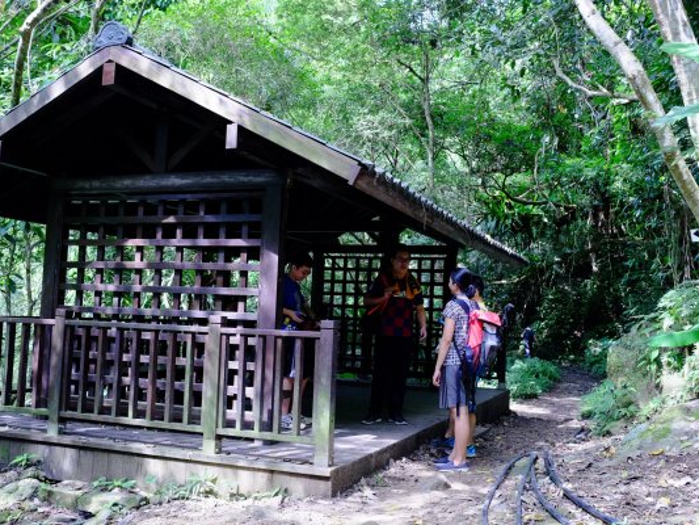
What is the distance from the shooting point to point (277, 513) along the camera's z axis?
4672 millimetres

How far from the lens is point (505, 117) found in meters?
16.4

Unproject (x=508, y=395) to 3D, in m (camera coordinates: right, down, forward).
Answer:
(2.50, 2.10, 10.39)

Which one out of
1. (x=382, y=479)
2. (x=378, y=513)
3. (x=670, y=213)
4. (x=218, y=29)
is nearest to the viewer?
(x=378, y=513)

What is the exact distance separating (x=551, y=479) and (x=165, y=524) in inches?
118

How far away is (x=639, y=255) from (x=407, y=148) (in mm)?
6071

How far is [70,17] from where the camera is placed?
36.8 ft

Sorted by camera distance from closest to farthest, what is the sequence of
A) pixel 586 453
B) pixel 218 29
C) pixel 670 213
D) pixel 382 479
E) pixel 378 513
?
1. pixel 378 513
2. pixel 382 479
3. pixel 586 453
4. pixel 670 213
5. pixel 218 29

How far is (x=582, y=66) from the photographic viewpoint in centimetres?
1002

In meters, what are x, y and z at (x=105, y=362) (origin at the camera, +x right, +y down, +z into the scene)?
(-2.30, 0.94, 6.17)

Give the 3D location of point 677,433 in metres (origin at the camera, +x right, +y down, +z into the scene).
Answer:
(2.99, 1.56, 6.01)

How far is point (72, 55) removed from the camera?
9612mm

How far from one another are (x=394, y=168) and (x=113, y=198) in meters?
10.0

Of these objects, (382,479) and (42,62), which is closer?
(382,479)

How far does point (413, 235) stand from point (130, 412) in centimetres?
1152

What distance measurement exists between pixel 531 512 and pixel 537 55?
6736 millimetres

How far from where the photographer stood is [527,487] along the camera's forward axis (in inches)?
205

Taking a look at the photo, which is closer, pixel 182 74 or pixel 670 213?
pixel 182 74

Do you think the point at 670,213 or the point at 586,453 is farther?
the point at 670,213

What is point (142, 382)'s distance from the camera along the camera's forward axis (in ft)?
19.4

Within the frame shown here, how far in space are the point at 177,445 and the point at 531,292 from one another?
14239 millimetres

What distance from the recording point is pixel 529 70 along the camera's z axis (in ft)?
33.3

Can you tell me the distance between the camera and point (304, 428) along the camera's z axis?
6161 mm
